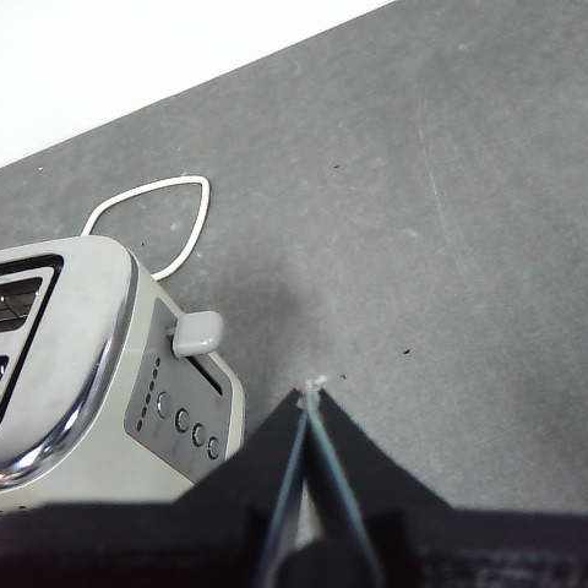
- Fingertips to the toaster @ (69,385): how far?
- Distance is 0.171 meters.
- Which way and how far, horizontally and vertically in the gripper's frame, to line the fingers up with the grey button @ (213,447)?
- You'd move 0.065 meters to the left and 0.145 meters down.
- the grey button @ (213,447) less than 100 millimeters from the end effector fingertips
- no
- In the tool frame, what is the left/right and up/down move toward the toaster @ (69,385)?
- The in-plane displacement from the gripper axis to the toaster @ (69,385) amounts to 0.115 meters to the left and 0.062 meters down.
